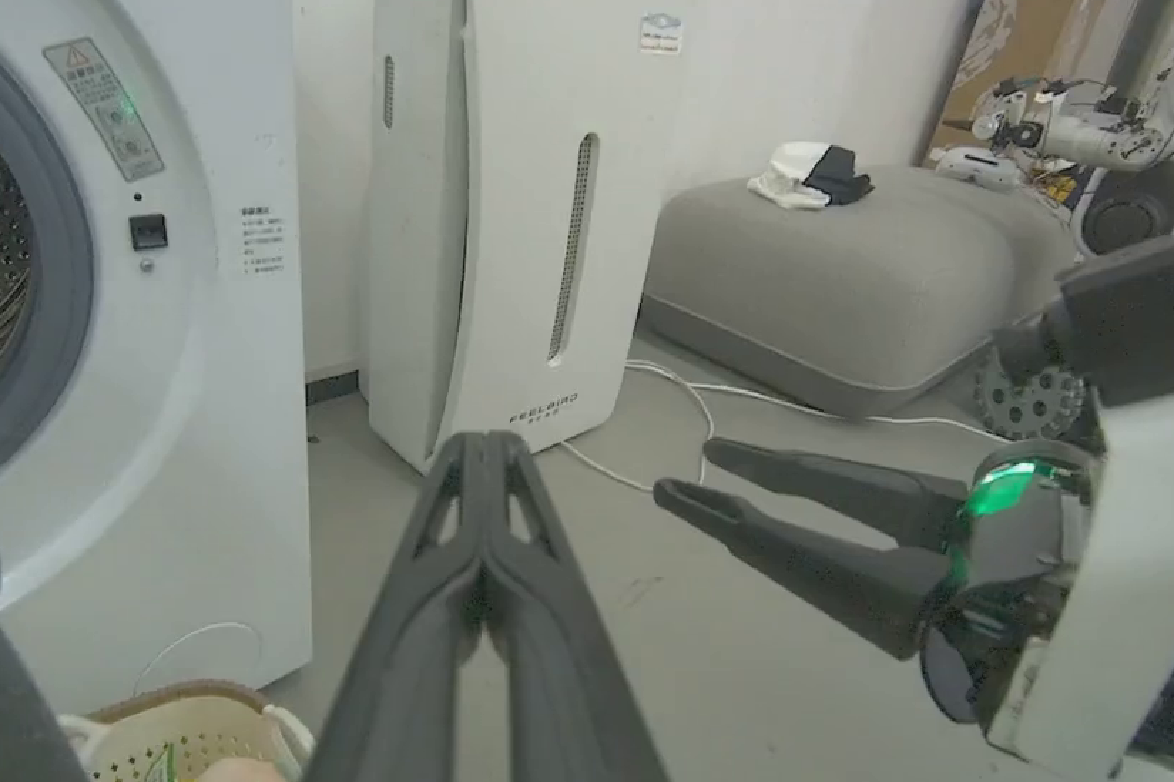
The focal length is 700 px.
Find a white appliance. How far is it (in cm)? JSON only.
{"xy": [533, 3], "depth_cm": 74.8}
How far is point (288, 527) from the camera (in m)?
0.61
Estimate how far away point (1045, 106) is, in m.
1.28
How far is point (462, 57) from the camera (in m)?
0.74
